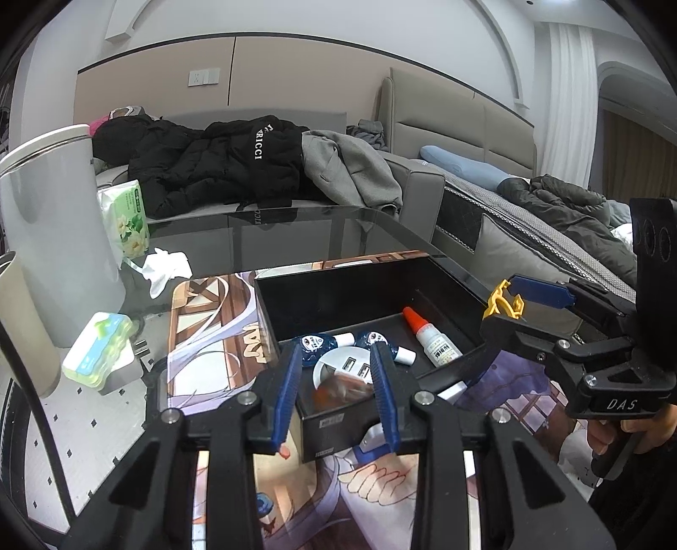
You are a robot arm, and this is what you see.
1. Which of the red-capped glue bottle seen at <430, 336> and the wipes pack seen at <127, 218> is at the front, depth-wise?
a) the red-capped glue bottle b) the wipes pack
a) the red-capped glue bottle
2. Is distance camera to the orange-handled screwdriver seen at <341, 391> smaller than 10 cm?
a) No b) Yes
a) No
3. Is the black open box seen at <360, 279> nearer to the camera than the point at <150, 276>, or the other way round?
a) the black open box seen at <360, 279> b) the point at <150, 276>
a) the black open box seen at <360, 279>
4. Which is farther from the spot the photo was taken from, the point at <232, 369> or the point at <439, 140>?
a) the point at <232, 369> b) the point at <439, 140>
b) the point at <439, 140>
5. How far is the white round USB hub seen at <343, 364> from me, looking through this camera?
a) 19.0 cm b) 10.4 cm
a) 19.0 cm
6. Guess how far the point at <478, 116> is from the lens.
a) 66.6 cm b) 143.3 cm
b) 143.3 cm
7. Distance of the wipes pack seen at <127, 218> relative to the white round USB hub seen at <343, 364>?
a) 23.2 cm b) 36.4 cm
b) 36.4 cm
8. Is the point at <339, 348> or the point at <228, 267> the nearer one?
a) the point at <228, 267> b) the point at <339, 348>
b) the point at <339, 348>
